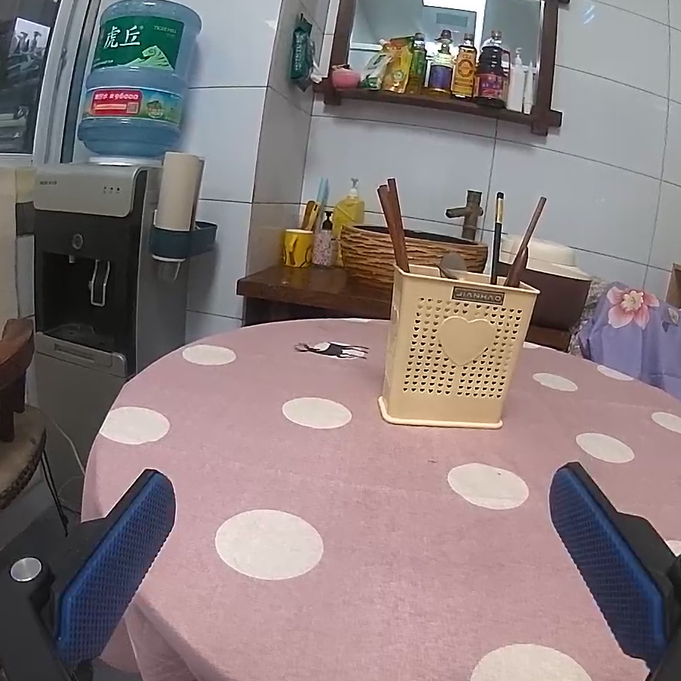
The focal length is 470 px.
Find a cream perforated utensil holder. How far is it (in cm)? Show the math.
Position in the image: (456, 352)
Edges: (387, 341), (517, 358)
Apparent span = sqrt((517 - 387)^2 + (358 - 341)^2) = 131 px
Actual span: about 13.8 cm
Distance from the camera = focal length * actual span / apparent span = 470 * 13.8 / 131 = 49.5 cm
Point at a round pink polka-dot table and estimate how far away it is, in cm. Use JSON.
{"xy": [361, 557], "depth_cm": 28.2}
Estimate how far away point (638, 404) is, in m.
0.603
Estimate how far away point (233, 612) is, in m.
0.220
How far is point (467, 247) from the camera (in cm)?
107.1
